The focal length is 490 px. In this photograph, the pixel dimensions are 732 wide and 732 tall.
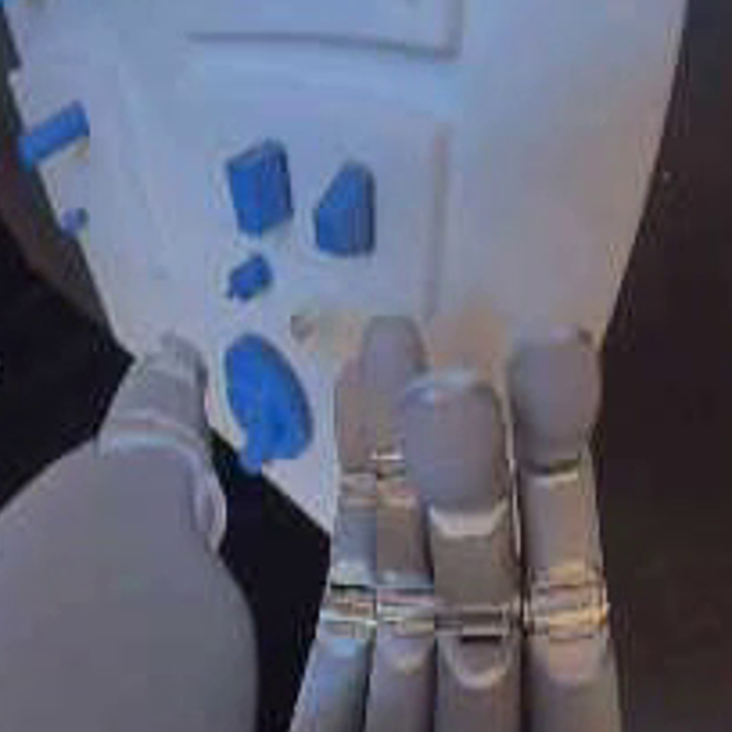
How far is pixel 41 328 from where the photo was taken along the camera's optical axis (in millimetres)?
1074

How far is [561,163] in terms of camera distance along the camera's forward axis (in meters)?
0.110

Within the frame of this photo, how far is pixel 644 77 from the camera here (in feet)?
0.294

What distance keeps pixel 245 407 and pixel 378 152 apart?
14.2 centimetres

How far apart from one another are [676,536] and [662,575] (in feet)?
0.053

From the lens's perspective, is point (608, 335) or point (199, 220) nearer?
point (608, 335)

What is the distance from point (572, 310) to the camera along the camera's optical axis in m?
0.125

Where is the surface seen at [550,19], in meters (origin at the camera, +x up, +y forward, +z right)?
(0.061, 0.096, 0.042)

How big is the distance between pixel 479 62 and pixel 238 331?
16.3 centimetres

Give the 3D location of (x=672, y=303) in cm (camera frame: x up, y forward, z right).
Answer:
(1.5, 10.6, 7.3)

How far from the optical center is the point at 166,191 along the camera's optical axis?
219 millimetres

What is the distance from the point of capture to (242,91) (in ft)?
0.518

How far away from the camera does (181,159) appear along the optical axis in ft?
0.652

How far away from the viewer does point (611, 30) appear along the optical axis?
9.0 cm

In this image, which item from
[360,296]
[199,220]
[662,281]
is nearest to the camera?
[662,281]

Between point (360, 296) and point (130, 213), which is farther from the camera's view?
point (130, 213)

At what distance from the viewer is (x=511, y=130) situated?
0.114 metres

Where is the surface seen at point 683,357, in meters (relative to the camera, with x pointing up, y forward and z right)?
(0.005, 0.109, 0.079)

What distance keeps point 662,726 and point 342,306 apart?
0.191m

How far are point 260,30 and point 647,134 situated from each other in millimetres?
108

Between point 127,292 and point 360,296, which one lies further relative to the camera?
point 127,292

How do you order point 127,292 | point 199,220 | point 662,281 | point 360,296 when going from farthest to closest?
1. point 127,292
2. point 199,220
3. point 360,296
4. point 662,281

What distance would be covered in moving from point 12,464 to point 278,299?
92.5 cm
